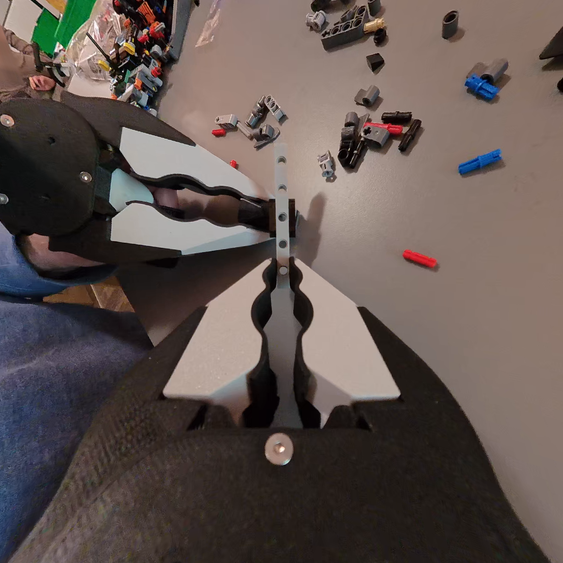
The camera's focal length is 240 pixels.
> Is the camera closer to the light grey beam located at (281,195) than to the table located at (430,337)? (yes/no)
no
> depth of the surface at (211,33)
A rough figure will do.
26 centimetres
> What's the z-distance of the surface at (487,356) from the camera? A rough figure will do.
10 centimetres
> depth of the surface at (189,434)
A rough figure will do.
5 centimetres
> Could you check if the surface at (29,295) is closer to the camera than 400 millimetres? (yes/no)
yes
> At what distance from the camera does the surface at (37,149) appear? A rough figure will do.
13 centimetres
